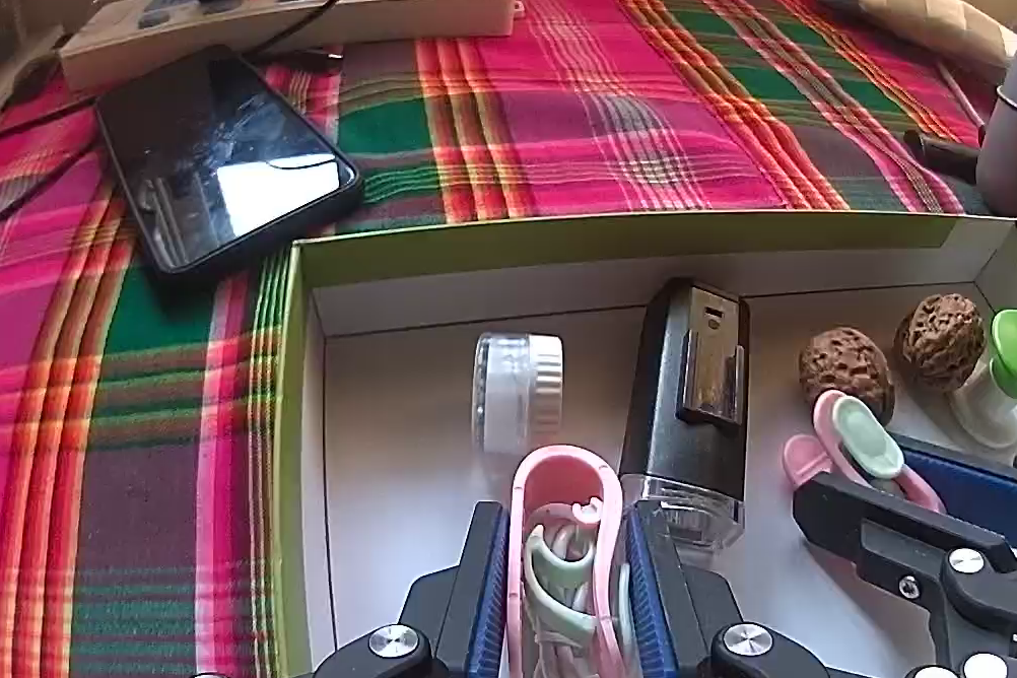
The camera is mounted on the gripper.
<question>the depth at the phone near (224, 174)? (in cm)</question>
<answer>18.8 cm</answer>
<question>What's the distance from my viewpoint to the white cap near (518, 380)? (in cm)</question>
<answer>12.9 cm</answer>
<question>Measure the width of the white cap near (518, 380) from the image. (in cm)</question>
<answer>1.9 cm</answer>
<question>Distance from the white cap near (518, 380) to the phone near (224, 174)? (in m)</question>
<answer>0.142 m</answer>
